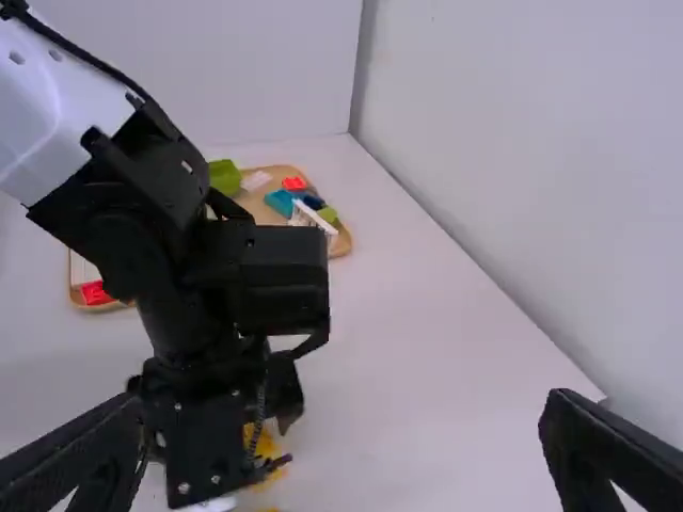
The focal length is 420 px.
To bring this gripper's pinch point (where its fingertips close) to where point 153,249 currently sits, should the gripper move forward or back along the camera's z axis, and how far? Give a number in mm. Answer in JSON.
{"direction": "forward", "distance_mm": 114}

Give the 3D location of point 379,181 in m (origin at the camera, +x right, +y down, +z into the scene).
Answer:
(0.070, -0.152, 0.804)

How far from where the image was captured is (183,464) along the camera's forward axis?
0.867 feet

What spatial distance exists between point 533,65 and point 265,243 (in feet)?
1.502

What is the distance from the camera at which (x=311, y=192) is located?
27.81 inches

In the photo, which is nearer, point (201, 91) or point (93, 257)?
point (93, 257)

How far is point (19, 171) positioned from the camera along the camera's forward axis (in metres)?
0.180

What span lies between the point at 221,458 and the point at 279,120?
2.408ft

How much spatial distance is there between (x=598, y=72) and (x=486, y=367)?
352mm

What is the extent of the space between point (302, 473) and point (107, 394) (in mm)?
212

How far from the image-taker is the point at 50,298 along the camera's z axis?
1.641ft

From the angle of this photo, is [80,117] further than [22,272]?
No

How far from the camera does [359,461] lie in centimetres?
39.5

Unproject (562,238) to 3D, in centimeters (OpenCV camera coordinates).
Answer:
(27.8, -2.9, 52.6)

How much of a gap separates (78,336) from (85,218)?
33.4cm

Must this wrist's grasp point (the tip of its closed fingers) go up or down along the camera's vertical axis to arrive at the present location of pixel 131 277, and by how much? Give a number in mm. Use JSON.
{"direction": "up", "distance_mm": 26}

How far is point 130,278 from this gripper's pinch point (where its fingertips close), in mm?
171

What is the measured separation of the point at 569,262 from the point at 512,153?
0.167m

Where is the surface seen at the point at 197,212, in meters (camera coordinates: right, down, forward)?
(-0.080, -0.027, 0.231)

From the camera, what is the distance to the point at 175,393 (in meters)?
0.286

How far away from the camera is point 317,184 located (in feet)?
2.538

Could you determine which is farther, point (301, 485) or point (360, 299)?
point (360, 299)

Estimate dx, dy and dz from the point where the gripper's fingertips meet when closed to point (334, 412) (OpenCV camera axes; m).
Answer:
(-0.009, 0.121, 0.336)

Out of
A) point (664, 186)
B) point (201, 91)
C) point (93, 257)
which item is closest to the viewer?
point (93, 257)

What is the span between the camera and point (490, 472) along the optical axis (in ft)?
1.313

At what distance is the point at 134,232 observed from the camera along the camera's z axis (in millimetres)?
202

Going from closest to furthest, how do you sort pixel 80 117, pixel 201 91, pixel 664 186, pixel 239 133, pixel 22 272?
pixel 80 117, pixel 664 186, pixel 22 272, pixel 201 91, pixel 239 133
